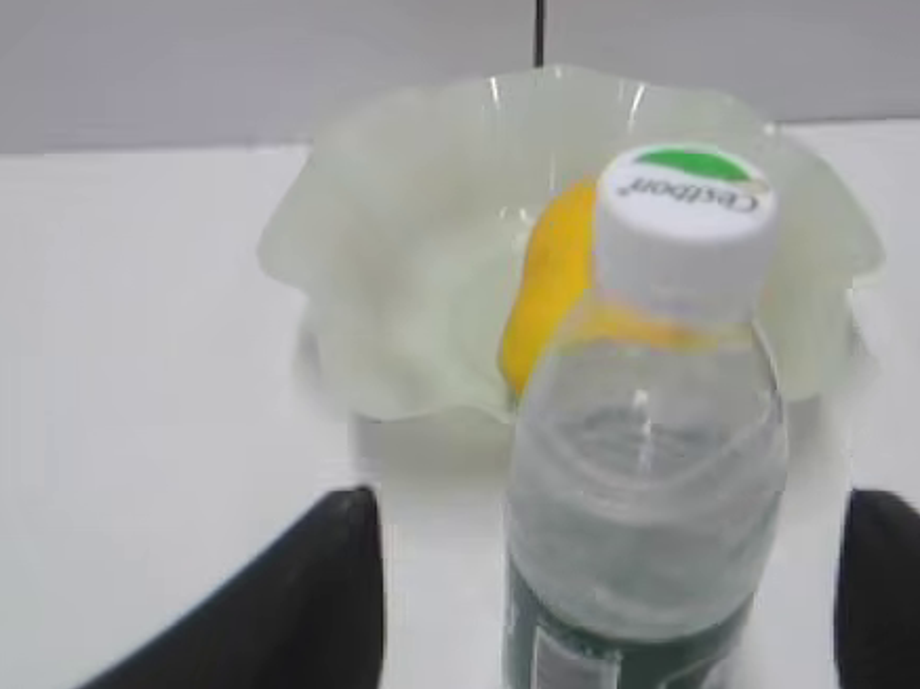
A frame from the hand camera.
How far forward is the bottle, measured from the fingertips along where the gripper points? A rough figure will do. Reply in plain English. I'd say 7 cm.
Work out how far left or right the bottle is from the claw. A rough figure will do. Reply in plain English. For the bottle: 1 cm to the right.
